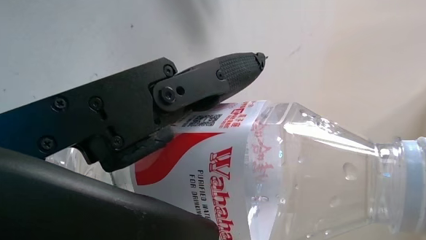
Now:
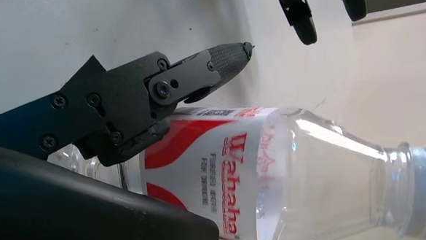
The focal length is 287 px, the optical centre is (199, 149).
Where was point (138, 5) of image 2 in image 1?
out of view
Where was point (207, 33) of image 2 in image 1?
out of view
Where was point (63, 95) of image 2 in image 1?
on the gripper
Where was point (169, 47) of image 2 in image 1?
out of view
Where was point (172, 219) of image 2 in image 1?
on the gripper
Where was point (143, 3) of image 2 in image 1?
out of view
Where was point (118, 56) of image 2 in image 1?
out of view
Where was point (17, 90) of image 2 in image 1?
out of view
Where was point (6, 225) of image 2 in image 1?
on the gripper
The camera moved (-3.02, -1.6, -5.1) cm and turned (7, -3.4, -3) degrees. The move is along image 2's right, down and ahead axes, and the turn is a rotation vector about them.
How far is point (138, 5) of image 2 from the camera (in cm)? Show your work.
In image 1: out of view, so can't triangulate
Depth by eye ≈ 20.1 cm
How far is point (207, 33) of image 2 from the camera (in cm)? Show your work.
In image 1: out of view, so can't triangulate
Depth by eye ≈ 27.2 cm
